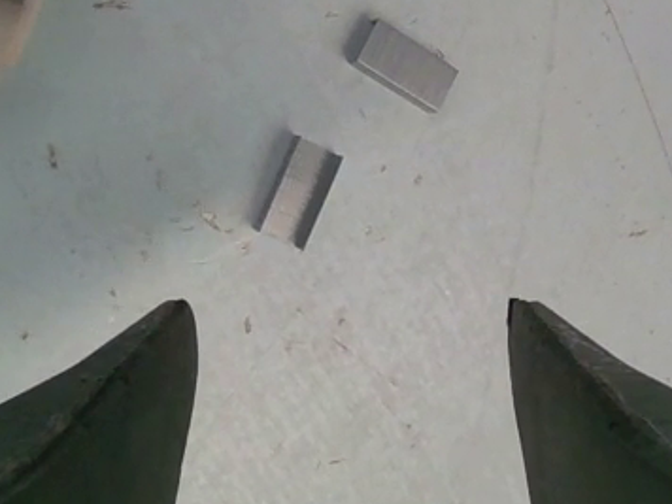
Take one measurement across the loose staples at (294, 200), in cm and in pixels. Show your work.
True size ~ 2.6 cm
Endpoints: (278, 239), (318, 145)
Size in the image = sqrt((318 - 278)**2 + (239 - 145)**2) = 102 px
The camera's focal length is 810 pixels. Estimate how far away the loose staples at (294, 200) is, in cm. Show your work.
Distance = focal length * true size / size in the image = 810 * 2.6 / 102 = 20.6 cm
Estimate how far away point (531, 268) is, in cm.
23.6
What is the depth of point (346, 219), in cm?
21.4
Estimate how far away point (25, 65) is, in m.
0.182
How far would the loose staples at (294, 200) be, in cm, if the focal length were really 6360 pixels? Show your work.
Distance = focal length * true size / size in the image = 6360 * 2.6 / 102 = 162.1 cm
